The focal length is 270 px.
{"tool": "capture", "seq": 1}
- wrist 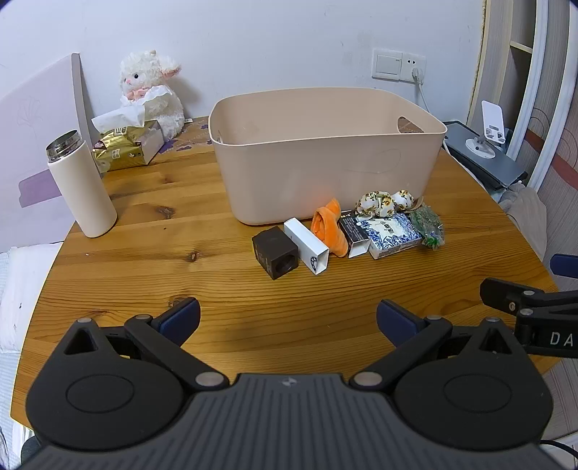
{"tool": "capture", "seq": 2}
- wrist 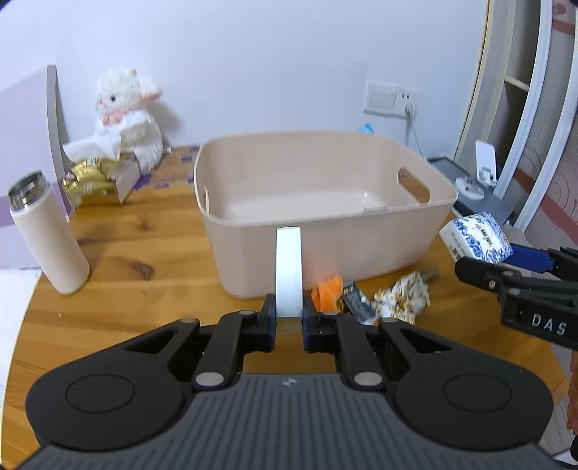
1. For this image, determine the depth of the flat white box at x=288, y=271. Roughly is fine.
about 15 cm
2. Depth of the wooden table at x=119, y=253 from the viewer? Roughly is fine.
about 33 cm
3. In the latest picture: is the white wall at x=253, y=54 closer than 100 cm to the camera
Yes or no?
yes
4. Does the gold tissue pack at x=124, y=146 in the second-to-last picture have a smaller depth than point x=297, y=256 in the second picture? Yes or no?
no
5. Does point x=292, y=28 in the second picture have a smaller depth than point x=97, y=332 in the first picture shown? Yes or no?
no
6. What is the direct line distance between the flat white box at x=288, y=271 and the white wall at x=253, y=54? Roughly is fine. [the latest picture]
about 56 cm
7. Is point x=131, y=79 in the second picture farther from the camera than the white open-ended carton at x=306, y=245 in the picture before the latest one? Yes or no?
yes
